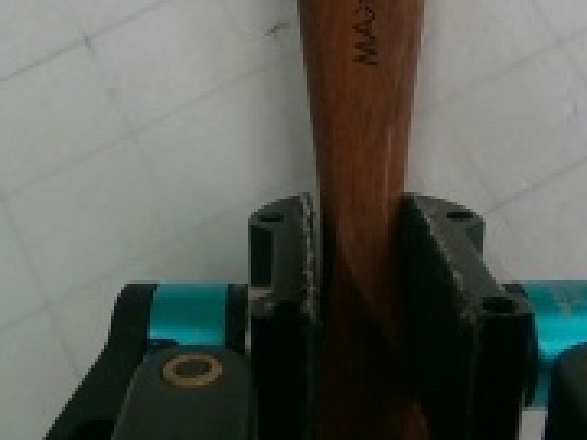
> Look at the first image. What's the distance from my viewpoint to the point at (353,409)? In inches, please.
about 3.5 inches
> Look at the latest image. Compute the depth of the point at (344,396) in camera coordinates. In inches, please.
about 3.5 inches
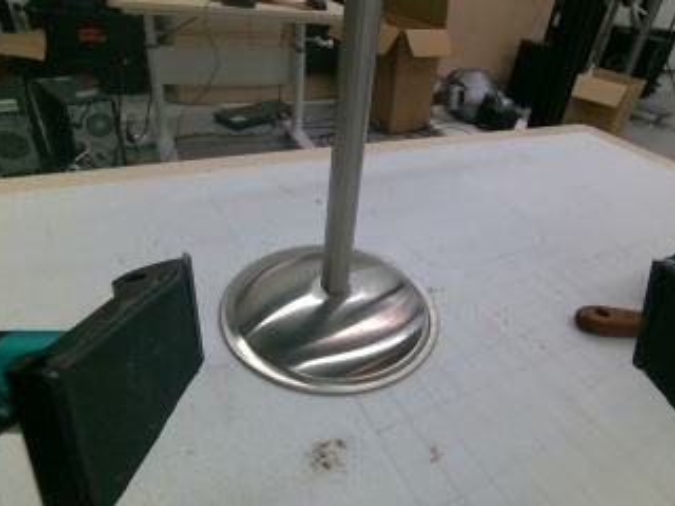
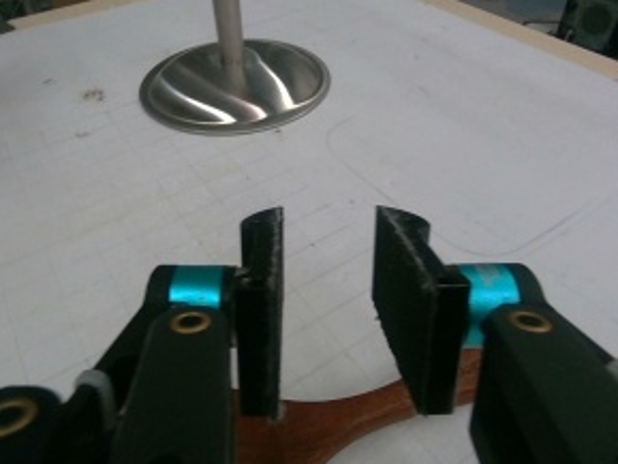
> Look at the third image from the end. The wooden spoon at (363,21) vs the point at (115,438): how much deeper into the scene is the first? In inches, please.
about 1.4 inches
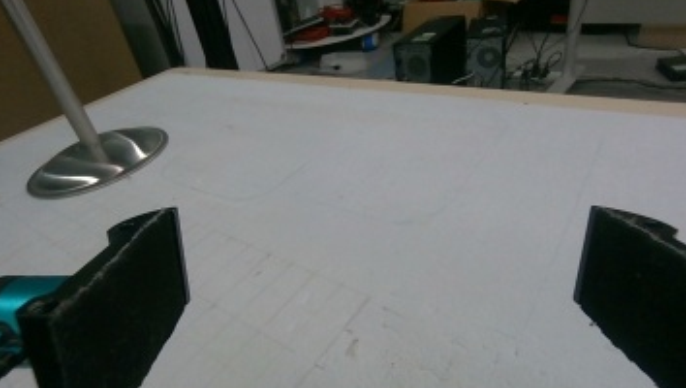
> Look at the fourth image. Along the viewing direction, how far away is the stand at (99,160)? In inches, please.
about 17.2 inches
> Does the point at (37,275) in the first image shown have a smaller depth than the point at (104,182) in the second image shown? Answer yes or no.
yes
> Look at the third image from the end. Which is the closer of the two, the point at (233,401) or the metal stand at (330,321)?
the point at (233,401)
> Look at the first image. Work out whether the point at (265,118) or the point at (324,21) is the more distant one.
the point at (265,118)
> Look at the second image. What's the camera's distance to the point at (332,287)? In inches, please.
about 12.1 inches
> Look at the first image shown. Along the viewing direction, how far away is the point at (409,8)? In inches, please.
about 3.8 inches
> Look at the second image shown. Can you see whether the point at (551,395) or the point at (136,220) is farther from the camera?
the point at (136,220)
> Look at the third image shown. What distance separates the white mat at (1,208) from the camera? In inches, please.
about 10.3 inches
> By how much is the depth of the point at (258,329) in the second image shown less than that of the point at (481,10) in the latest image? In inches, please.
81.6 inches
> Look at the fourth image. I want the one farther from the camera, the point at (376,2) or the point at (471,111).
the point at (376,2)
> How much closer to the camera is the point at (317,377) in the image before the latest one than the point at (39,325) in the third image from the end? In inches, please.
4.1 inches
